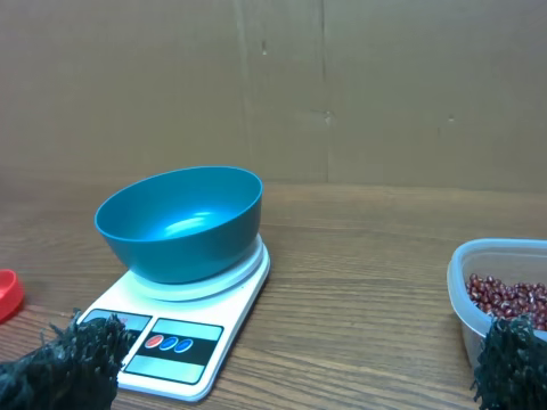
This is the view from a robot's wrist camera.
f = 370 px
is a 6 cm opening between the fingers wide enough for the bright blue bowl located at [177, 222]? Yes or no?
no

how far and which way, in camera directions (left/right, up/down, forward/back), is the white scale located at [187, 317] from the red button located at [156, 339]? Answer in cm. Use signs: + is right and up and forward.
[2.1, 1.4, 1.9]

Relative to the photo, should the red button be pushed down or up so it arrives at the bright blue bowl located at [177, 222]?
up

